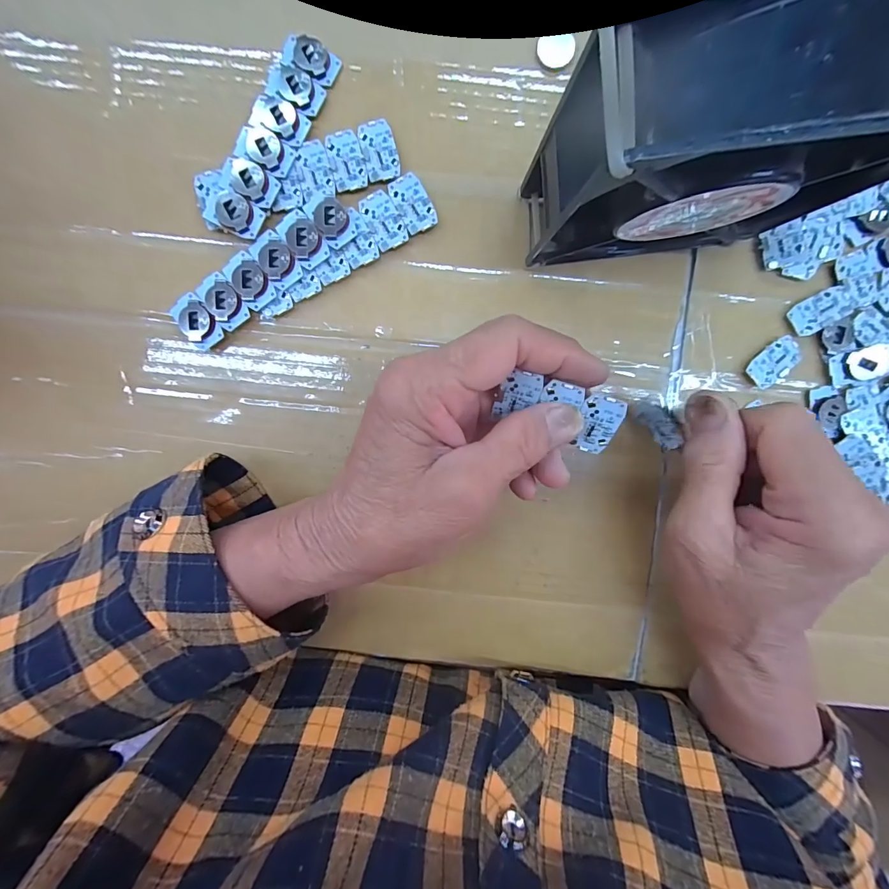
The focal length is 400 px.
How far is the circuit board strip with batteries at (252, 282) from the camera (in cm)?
21.7
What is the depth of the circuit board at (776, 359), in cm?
22.6
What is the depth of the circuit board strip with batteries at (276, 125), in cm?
20.9
